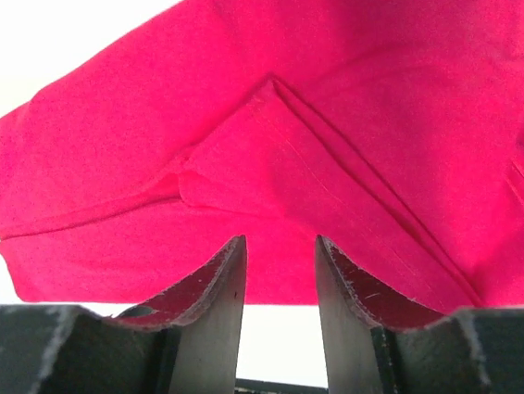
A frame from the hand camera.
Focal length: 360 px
what's the side-to-side gap from the fingers to the cloth seen at 376,115
I need it in inches. Tell me briefly. -> Just about 2.2 inches to the right.
How far is the cloth seen at 376,115 beyond where the jaws currently end, along the gripper axis? I need it in inches. Tell me briefly. -> 3.7 inches in the pointing direction.
